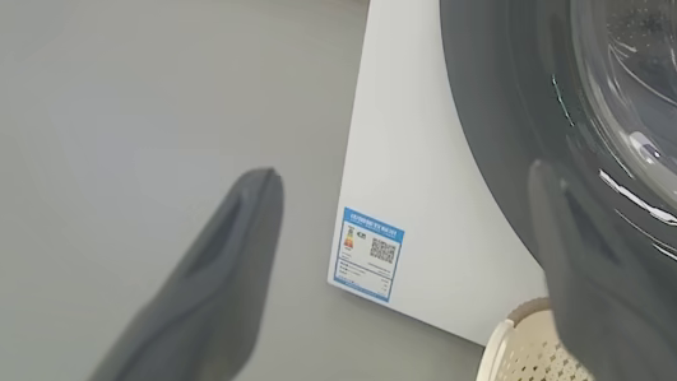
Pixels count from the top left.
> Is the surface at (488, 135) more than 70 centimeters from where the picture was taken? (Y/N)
N.
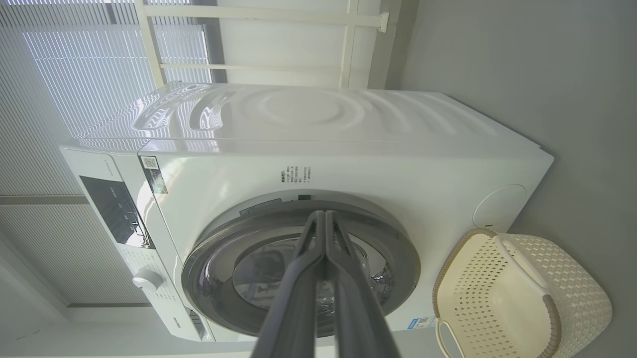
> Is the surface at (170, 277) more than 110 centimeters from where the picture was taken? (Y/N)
N.
